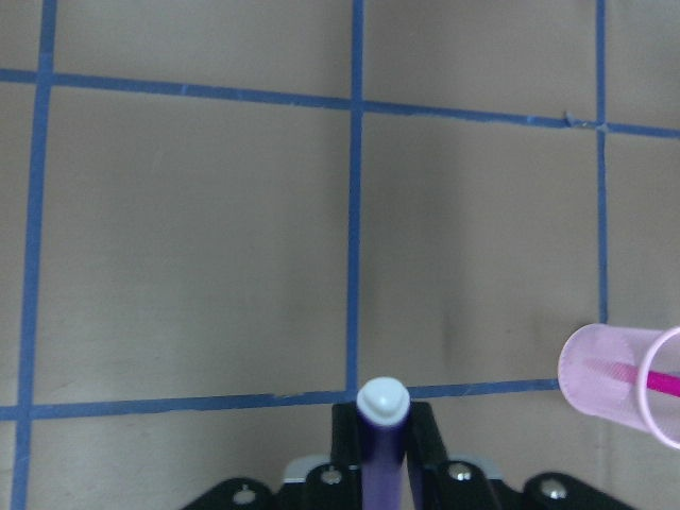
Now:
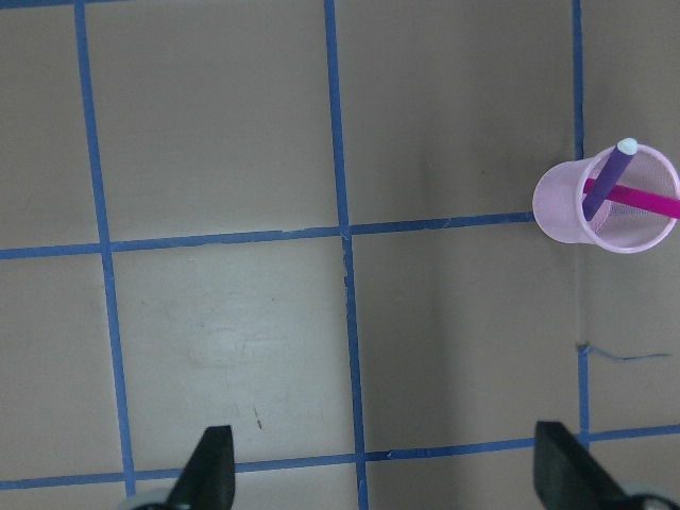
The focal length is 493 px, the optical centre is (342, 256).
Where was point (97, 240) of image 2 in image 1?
[10, 403]
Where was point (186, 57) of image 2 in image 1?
[172, 170]
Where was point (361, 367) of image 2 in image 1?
out of view
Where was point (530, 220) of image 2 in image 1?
[555, 388]
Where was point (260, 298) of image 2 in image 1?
hidden
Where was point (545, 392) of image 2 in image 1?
out of view
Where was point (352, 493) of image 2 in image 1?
out of view
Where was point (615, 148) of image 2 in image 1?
out of view
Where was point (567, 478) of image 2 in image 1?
on the gripper
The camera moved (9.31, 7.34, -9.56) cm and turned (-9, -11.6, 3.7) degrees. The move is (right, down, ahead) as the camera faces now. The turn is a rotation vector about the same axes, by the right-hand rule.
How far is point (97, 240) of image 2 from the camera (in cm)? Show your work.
Match in image 1: (10, 403)
Lens distortion: small
Without the rotation = (10, 403) rotated by (9, 11.6, -3.7) degrees = (154, 327)
Disparity in y = 327 − 240 = 87 px
Pixels from centre = 327 − 256 = 71 px
Depth = (focal length × move down − pixels from centre × move ahead) ÷ disparity = (493 × 7.34 − 71 × (-9.56)) ÷ 87 = (3618.62 − (-678.76)) ÷ 87 = 4297.38 ÷ 87 = 49.4 cm
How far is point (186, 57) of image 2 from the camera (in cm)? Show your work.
Match in image 1: (172, 170)
Lens distortion: small
Without the rotation = (172, 170) rotated by (9, 11.6, -3.7) degrees = (266, 102)
Disparity in x = 266 − 186 = 80 px
Pixels from centre = 266 − 342 = -76 px
Depth = (focal length × move right − pixels from centre × move ahead) ÷ disparity = (493 × 9.31 − (-76) × (-9.56)) ÷ 80 = (4589.83 − 726.56) ÷ 80 = 3863.27 ÷ 80 = 48.3 cm
